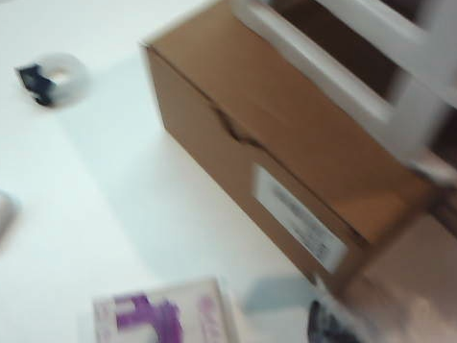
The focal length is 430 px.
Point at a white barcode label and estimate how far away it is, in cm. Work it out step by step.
Location: (290, 212)
Edges: (254, 176), (340, 262)
Size in the image = sqrt((340 - 254)**2 + (262 - 176)**2) = 122 px
Physical size ~ 6.3 cm
Distance = focal length * physical size / size in the image = 430 * 6.3 / 122 = 22.2 cm
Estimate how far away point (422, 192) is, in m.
0.202
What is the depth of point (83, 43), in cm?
41.7
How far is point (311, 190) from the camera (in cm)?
20.8
